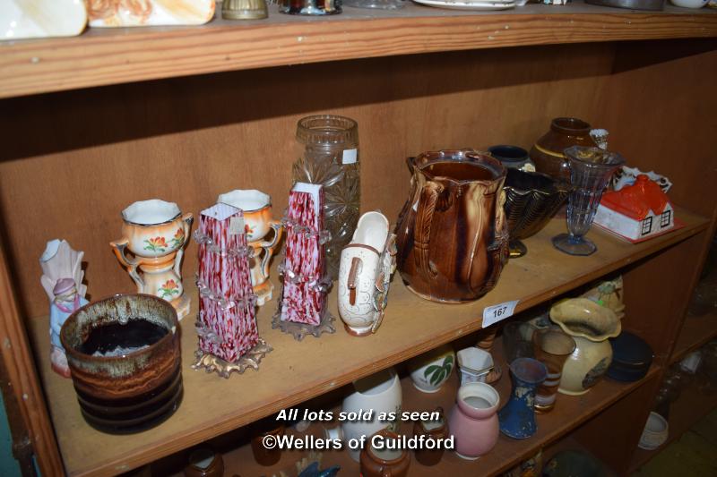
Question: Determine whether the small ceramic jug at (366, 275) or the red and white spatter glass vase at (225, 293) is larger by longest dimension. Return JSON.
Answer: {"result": "red and white spatter glass vase"}

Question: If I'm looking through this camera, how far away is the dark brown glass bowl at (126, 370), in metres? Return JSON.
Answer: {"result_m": 0.792}

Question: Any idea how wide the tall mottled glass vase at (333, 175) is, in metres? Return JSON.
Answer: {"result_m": 0.087}

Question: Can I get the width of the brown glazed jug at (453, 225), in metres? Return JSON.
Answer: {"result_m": 0.143}

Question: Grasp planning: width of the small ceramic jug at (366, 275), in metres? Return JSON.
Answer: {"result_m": 0.064}

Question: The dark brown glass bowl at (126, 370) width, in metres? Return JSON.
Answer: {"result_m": 0.118}

